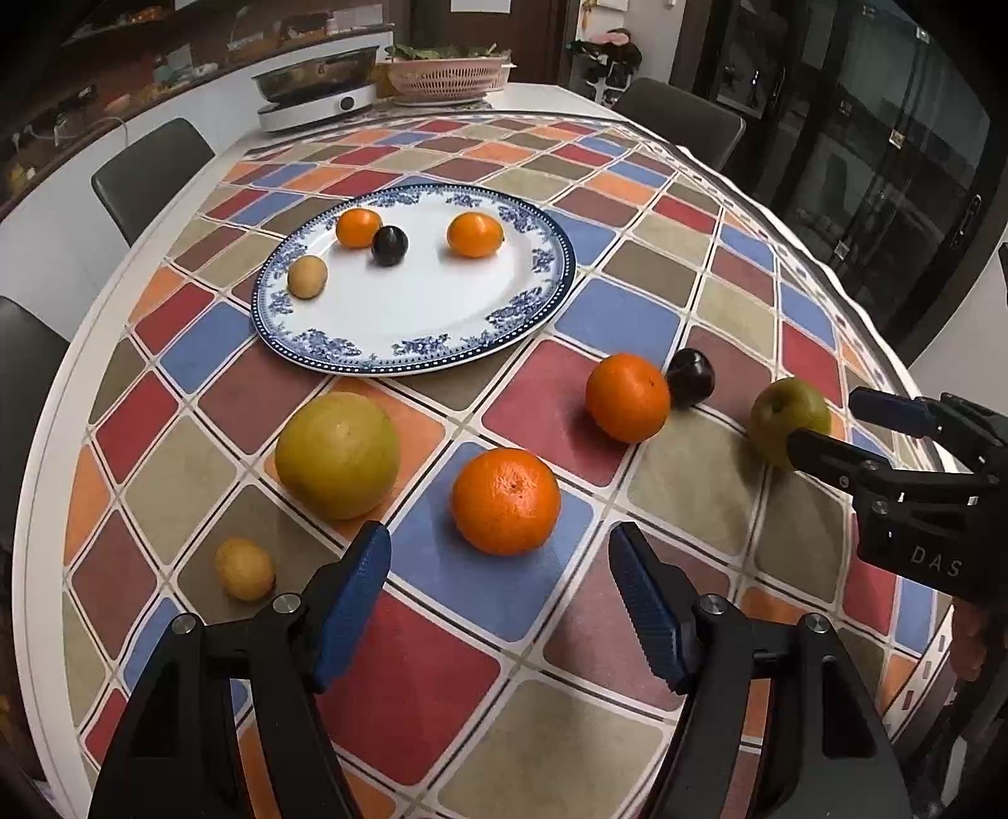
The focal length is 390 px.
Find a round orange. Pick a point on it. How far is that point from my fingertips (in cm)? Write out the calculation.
Where the fingertips would meet: pixel (499, 529), depth ≈ 13.1 cm
Round orange: pixel (505, 500), depth ≈ 13.0 cm
Forward = object depth - fingertip depth = 13.0 - 13.1 = -0.1 cm
Right of the fingertips ≈ 0.2 cm
Down from the fingertips ≈ -1.0 cm
Straight-line distance = √(forward² + right² + down²) = √((-0.1)² + 0.2² + (-1.0)²) = 1.0 cm
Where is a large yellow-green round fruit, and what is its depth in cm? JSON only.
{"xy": [338, 454], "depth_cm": 12.4}
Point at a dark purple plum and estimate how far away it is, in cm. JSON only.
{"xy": [691, 376], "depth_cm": 18.0}
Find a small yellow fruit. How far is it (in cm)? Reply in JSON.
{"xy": [244, 569], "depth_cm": 11.8}
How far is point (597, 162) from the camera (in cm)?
39.0
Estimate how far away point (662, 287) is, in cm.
25.0
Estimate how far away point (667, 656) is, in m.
0.067
